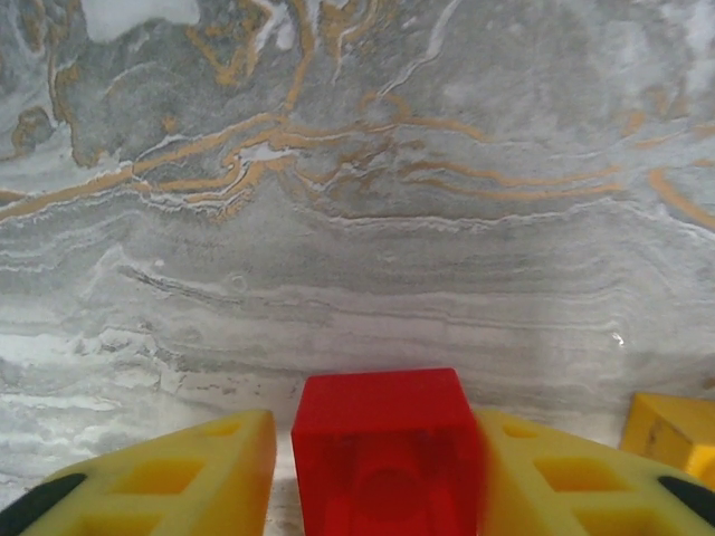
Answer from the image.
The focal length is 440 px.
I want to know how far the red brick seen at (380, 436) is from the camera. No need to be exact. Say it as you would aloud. eight centimetres
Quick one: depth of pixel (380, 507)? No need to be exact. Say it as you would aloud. eight centimetres
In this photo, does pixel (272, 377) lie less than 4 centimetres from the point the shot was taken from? no
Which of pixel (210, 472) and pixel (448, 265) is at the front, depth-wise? pixel (210, 472)
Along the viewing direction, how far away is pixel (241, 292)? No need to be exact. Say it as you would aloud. nine centimetres
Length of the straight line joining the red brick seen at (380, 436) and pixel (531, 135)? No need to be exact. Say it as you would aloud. six centimetres
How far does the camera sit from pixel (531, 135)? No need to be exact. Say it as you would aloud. eight centimetres
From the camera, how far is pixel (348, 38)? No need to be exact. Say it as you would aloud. eight centimetres
